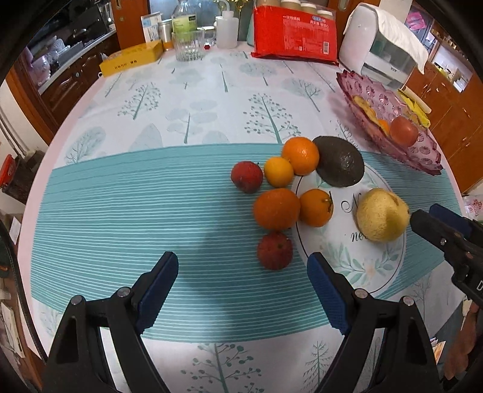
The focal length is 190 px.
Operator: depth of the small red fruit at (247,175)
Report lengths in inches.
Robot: 7.1
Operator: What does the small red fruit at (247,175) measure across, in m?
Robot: 0.033
